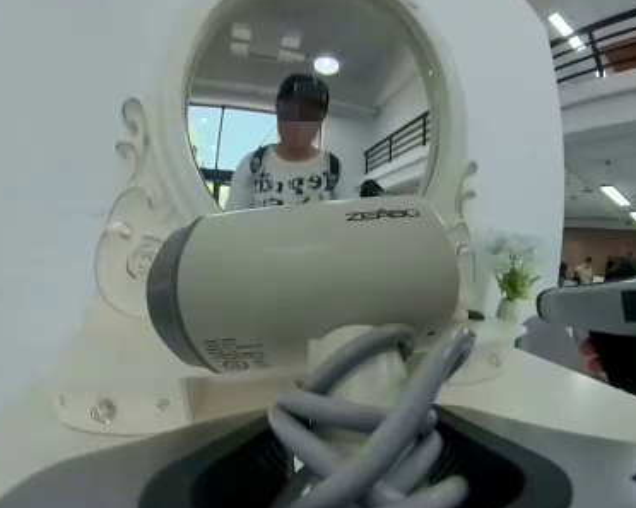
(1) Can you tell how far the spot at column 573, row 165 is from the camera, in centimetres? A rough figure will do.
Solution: ~270 cm
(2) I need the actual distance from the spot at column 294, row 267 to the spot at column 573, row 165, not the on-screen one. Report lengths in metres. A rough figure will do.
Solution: ~4.79 m
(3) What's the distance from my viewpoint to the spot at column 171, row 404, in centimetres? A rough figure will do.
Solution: ~25 cm
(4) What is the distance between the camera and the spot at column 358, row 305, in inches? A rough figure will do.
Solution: ~4 in
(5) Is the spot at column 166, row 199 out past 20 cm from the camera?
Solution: yes
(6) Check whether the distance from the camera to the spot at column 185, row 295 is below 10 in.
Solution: yes
